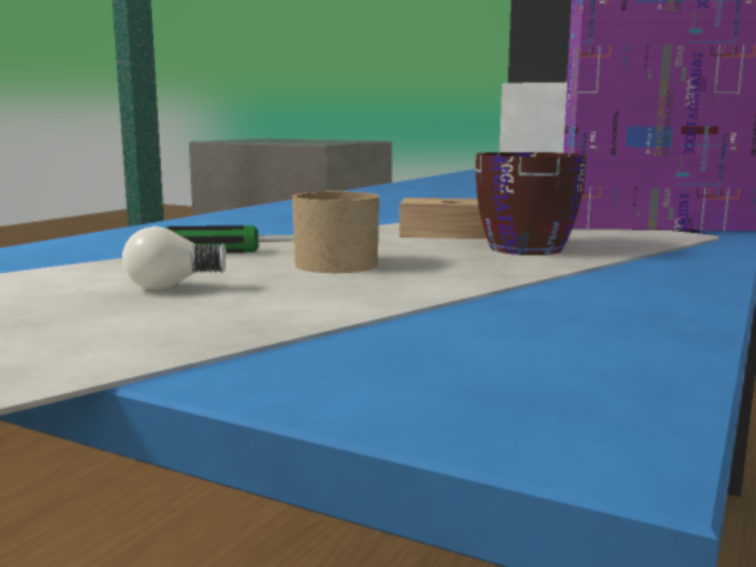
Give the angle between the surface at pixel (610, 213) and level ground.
90°

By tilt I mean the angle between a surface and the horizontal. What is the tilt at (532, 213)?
79°

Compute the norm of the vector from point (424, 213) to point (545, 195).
12cm

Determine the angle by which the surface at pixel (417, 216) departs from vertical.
0°

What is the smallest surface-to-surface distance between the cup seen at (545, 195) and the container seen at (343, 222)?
9cm

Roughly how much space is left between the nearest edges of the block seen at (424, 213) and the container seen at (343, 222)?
10cm

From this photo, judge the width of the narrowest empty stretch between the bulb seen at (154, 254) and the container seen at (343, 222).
6cm

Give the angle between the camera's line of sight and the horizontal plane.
13°

